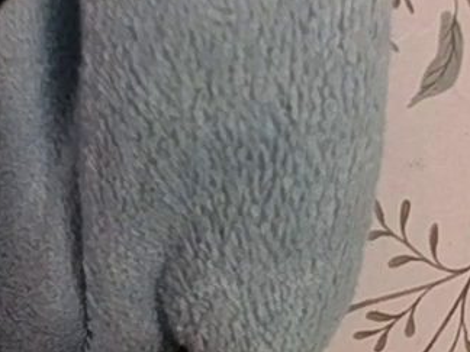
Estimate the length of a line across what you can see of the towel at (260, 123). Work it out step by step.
Actual size ≈ 4.7 cm
Endpoints: (79, 123), (382, 123)
Size in the image = 382 − 79 = 303 px
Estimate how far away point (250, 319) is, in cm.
7.0
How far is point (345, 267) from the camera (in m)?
0.071
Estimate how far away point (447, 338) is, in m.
0.126
